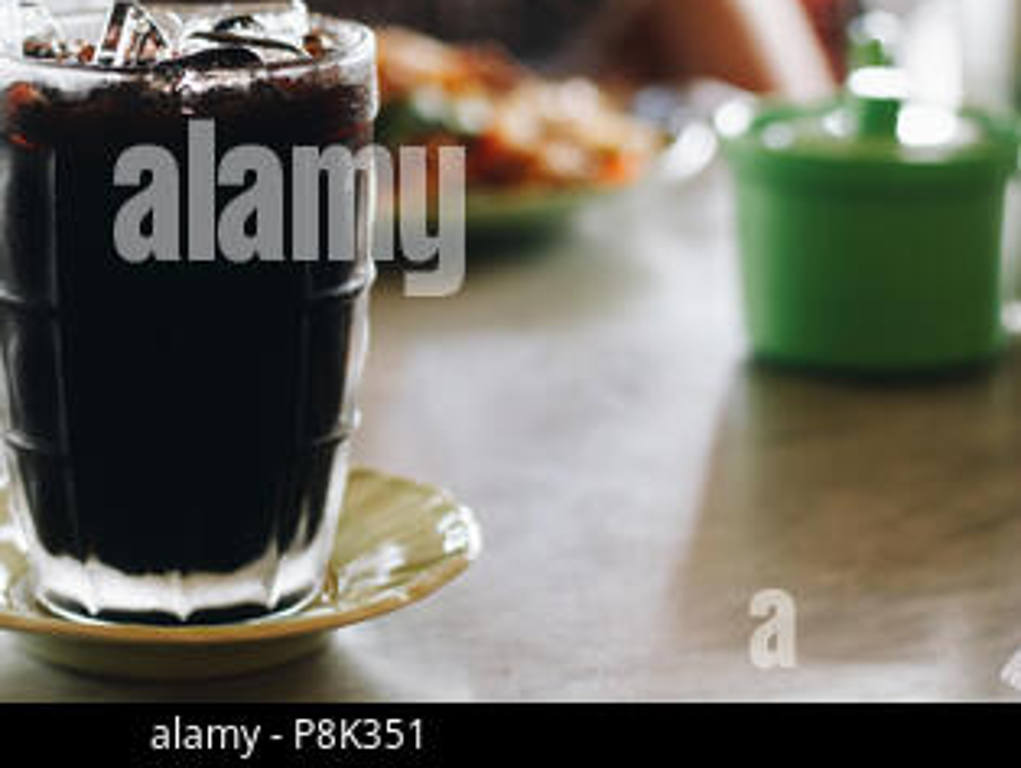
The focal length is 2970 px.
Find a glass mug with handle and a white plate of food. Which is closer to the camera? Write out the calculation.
Glass mug with handle: pixel (128, 333), depth: about 66.8 cm
White plate of food: pixel (534, 131), depth: about 108.5 cm
Comparison: 66.8 < 108.5
Closer: glass mug with handle
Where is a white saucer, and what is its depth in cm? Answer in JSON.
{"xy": [359, 587], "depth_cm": 69.7}
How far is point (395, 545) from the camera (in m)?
0.715
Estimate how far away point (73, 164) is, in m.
0.661
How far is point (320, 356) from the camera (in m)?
0.691
